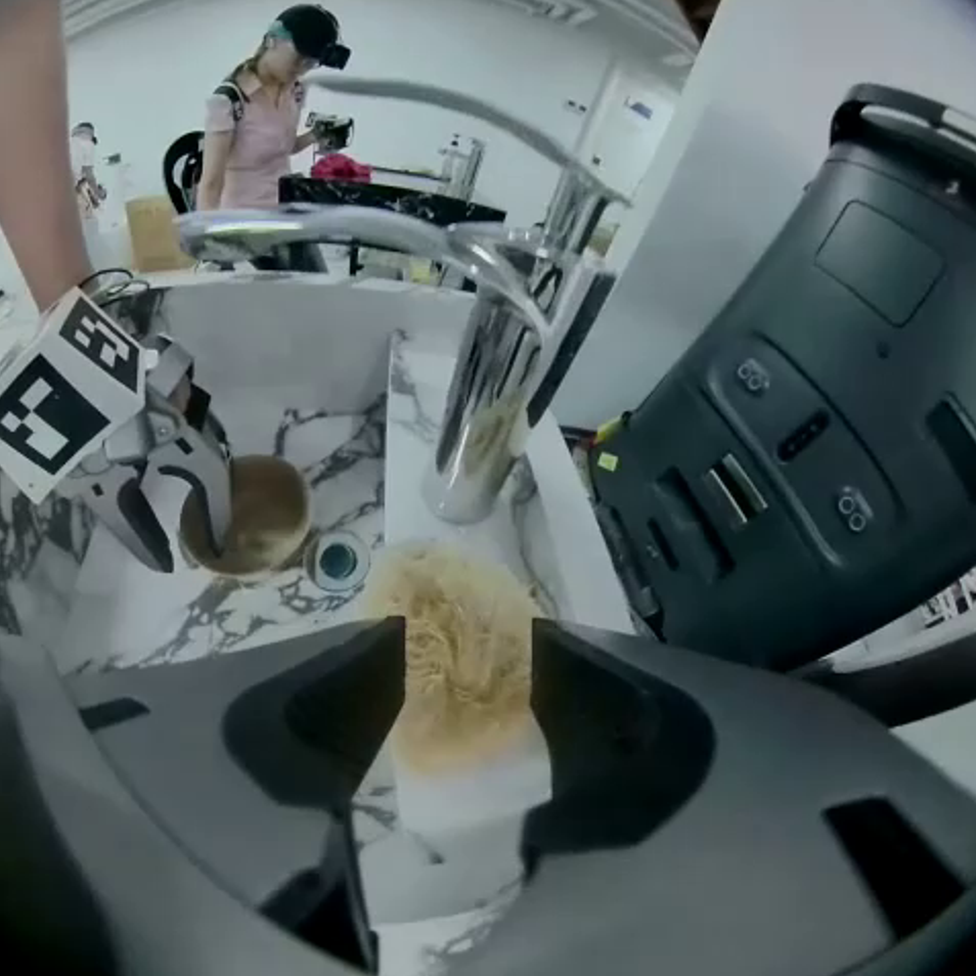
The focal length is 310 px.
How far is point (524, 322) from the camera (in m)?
0.108
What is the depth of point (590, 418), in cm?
82.1
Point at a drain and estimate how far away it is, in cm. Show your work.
Position in the image: (334, 561)
Edges: (337, 530), (337, 590)
Size in pixels = 590 - 530 = 60 px
Physical size ≈ 5.6 cm
Depth = focal length · physical size / size in pixels = 310 · 5.6 / 60 = 28.9 cm
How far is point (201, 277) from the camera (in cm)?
21.7
